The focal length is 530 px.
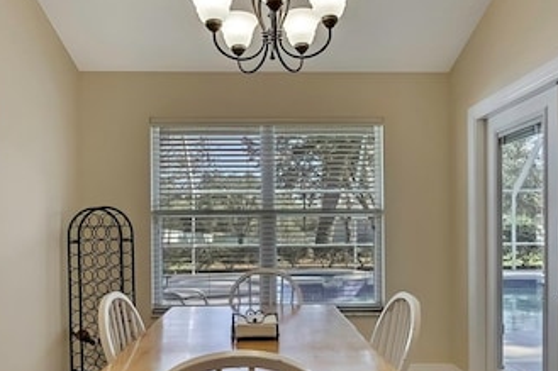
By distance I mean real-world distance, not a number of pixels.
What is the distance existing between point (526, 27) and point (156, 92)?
2471 millimetres

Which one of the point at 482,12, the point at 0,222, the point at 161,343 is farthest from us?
the point at 482,12

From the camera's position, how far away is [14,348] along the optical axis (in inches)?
117

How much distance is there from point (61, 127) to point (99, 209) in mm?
607

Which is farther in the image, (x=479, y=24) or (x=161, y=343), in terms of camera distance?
(x=479, y=24)

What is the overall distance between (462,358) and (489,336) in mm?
393

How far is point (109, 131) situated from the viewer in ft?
13.1

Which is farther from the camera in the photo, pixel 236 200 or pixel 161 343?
pixel 236 200

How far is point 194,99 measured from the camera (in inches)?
159

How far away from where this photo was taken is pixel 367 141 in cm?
406

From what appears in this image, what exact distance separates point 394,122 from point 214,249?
64.7 inches

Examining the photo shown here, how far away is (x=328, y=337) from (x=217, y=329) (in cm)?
48

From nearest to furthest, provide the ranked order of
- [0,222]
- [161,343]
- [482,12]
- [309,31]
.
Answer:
[161,343], [309,31], [0,222], [482,12]

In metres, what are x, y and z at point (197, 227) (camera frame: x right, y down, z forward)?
(-0.61, 0.33, 3.98)

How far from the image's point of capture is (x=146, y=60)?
3915 mm

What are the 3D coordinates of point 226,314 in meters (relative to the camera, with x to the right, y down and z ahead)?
(-0.26, 0.64, 2.59)

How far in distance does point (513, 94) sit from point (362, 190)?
1.30 meters

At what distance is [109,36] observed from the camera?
12.1ft

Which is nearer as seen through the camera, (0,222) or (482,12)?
(0,222)

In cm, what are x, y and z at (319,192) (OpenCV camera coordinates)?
(30, 6, 402)

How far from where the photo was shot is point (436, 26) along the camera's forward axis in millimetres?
3660

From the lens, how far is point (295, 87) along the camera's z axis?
4040 millimetres

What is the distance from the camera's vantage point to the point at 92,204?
13.0 ft
